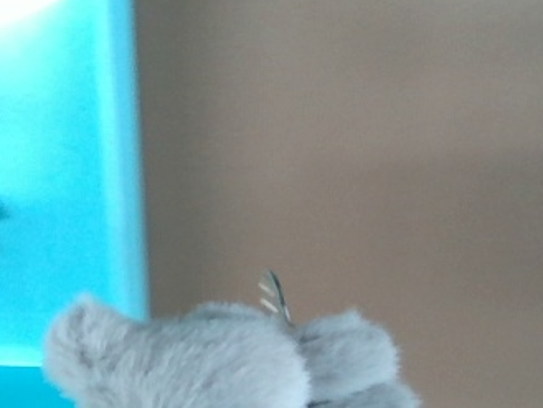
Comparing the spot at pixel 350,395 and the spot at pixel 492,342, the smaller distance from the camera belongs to the spot at pixel 350,395.
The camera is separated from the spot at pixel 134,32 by 382 mm.
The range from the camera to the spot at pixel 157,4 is 378 mm.
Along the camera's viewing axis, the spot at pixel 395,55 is 391 mm out.
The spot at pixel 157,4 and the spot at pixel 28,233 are 172 mm apart.
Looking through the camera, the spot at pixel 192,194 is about 414 mm away.
